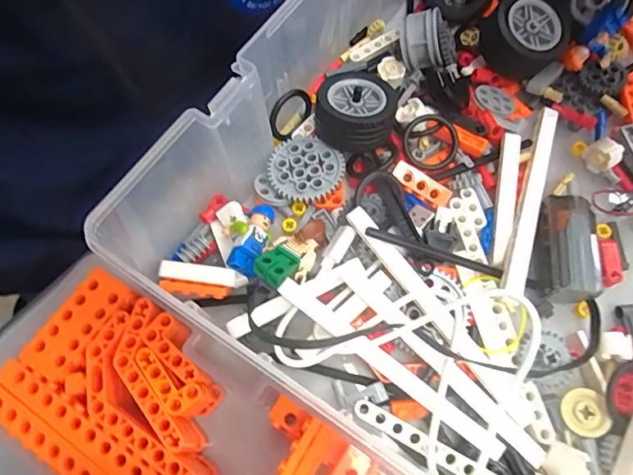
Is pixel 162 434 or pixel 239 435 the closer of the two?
pixel 162 434

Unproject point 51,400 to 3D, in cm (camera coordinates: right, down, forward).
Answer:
(-10.9, 6.7, 19.1)

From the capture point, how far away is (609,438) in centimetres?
19.7

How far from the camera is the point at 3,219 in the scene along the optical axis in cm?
26.3

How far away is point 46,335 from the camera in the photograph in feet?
0.657

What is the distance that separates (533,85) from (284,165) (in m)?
0.142

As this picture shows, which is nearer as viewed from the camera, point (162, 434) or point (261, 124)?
point (162, 434)

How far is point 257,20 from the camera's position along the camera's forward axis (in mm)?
320

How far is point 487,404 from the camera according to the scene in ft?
0.655

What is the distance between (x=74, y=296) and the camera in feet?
0.674

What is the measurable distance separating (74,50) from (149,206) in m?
0.094

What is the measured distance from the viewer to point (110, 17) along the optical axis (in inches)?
10.32

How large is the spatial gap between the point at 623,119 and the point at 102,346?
0.285 meters

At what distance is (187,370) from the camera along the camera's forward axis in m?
0.193

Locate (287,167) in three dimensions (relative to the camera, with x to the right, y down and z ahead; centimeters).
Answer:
(-1.5, -3.7, 24.5)

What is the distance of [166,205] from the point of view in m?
0.238

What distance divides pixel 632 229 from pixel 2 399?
0.302 meters

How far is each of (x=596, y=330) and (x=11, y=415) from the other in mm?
254

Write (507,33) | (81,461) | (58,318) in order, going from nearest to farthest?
1. (81,461)
2. (58,318)
3. (507,33)

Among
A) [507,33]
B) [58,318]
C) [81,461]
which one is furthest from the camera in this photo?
[507,33]

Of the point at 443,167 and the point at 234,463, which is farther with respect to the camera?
the point at 443,167

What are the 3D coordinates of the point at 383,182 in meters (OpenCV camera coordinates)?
(0.034, -0.028, 0.237)

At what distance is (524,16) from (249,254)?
19.0 centimetres
